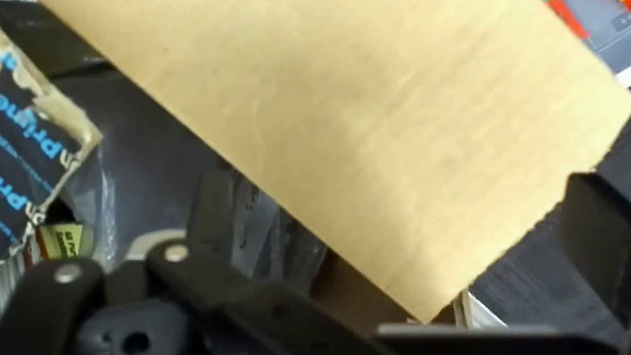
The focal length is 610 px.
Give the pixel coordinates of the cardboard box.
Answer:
(281, 55)

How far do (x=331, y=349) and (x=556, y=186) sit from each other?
0.498 ft

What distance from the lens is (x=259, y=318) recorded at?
0.299 ft

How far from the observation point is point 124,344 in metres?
0.11

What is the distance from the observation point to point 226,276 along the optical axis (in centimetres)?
10.8

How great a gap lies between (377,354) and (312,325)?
11 mm

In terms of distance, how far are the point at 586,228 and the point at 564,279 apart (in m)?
1.60

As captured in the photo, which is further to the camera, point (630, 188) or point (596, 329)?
point (596, 329)

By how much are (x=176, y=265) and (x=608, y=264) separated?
9.6 centimetres

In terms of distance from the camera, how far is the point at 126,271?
0.12 metres

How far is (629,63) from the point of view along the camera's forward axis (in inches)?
48.50

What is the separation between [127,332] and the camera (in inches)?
4.43

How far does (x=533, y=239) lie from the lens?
157.7cm

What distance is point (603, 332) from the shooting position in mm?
1693

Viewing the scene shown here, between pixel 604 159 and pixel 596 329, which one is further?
pixel 596 329

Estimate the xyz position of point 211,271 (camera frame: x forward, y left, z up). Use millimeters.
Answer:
(110, 19, -17)

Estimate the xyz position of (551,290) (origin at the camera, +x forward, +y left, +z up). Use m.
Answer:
(1.650, -0.608, -0.289)
